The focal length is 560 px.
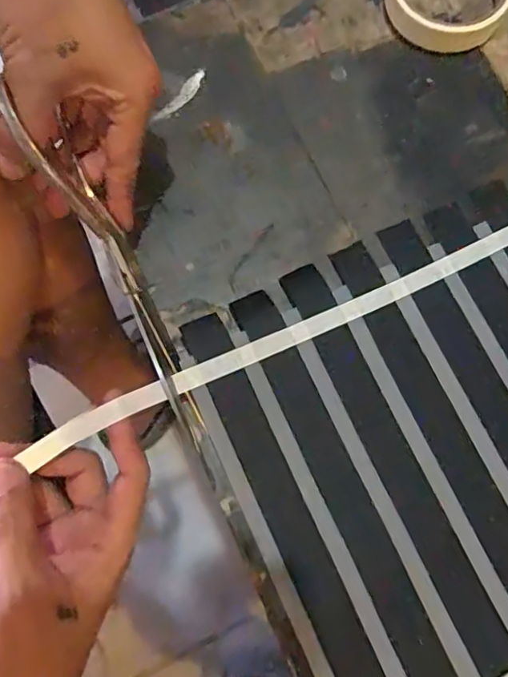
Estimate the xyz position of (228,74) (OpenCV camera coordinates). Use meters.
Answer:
(-0.019, -0.196, 0.396)

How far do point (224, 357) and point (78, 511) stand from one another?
4.72 inches

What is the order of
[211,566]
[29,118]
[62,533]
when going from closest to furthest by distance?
1. [29,118]
2. [62,533]
3. [211,566]

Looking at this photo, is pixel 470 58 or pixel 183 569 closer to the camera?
pixel 470 58

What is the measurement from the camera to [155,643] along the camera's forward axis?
27.57 inches

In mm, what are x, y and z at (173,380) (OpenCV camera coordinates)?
(-47, 24, 330)

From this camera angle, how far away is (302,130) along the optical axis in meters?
0.388

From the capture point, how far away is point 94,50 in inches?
10.10

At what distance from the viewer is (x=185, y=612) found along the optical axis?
70.6 cm

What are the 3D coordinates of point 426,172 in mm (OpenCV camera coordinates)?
(123, -118, 382)

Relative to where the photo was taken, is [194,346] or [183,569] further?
[183,569]

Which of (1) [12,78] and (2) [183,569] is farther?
(2) [183,569]

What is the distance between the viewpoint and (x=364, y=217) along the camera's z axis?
375 mm

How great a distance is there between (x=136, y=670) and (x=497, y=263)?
0.620m

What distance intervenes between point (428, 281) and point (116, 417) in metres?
0.213

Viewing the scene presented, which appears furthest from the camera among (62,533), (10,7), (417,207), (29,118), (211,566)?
(211,566)

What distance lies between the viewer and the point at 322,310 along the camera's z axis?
1.169 ft

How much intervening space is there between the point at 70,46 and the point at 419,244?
0.242m

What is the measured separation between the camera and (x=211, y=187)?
38.1 centimetres

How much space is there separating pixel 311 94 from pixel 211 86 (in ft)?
0.241

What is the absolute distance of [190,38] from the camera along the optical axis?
0.396 m

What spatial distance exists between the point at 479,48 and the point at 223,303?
0.882 ft

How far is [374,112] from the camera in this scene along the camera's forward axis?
0.390 metres
